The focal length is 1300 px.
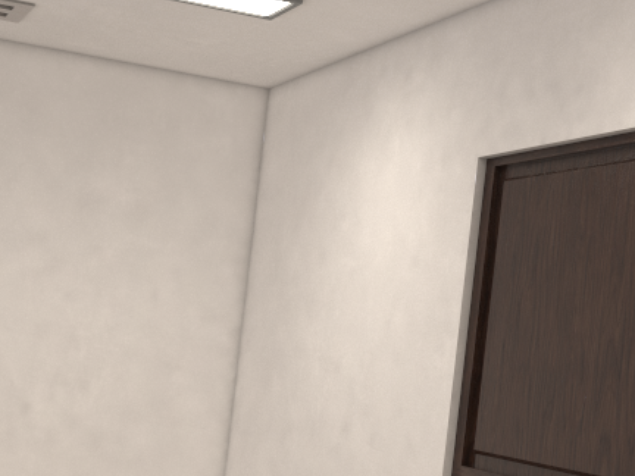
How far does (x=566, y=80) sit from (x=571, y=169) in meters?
0.29

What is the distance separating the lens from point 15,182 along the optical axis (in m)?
6.35

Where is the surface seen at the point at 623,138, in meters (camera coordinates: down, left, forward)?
(-0.30, -0.94, 4.21)

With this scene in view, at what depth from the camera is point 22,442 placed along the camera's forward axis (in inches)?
248

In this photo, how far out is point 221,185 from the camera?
680 cm

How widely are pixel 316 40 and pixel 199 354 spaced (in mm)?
1820

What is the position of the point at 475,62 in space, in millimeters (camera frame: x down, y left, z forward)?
(-651, -580, 5027)

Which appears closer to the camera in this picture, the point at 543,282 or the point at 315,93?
the point at 543,282

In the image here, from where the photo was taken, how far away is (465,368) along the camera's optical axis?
484 centimetres

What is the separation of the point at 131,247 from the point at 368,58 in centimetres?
159

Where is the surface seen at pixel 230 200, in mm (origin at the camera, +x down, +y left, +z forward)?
(-195, 458, 6818)

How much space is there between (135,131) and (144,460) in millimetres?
1682

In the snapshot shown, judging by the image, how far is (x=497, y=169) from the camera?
16.0 ft

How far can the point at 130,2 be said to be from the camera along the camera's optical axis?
546cm

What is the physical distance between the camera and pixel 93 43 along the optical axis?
6257mm

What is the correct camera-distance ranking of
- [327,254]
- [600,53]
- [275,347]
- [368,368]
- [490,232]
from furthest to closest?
[275,347], [327,254], [368,368], [490,232], [600,53]

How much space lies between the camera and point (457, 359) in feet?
15.9

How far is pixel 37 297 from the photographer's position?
6371 millimetres

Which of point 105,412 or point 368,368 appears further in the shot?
point 105,412

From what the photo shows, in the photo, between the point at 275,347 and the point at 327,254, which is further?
the point at 275,347

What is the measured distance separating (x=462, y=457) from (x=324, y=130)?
2.01m

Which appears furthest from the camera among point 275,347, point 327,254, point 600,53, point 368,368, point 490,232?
point 275,347

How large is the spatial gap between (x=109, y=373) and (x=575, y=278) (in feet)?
9.58
